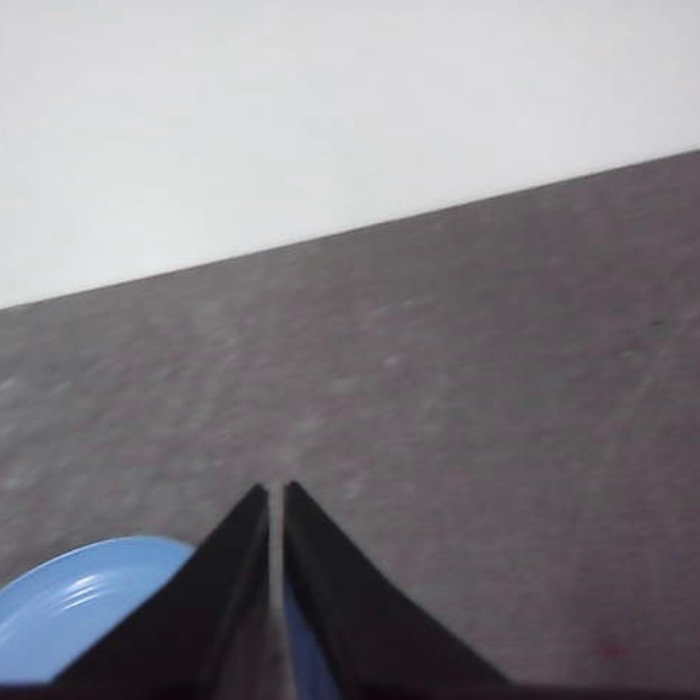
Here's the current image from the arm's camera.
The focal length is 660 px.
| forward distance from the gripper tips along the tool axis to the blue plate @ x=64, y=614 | 20.7 centimeters |
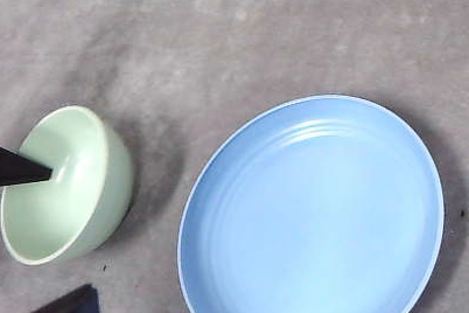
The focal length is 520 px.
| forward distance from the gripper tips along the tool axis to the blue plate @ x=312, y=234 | 23.2 centimeters |
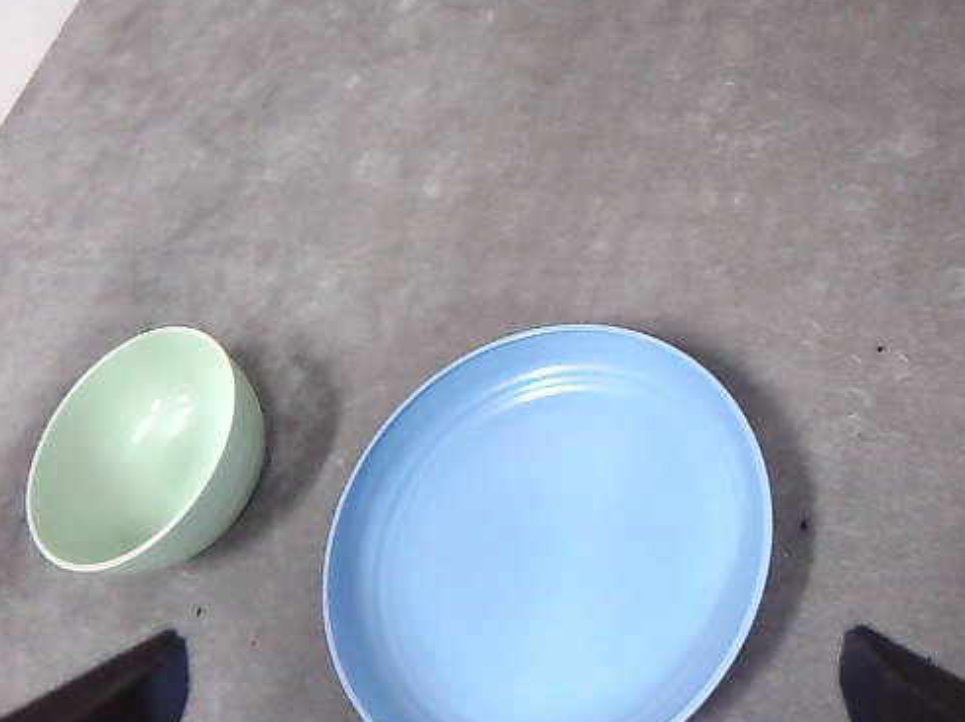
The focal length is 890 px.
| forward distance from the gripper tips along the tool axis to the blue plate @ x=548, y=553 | 23.2 centimeters |
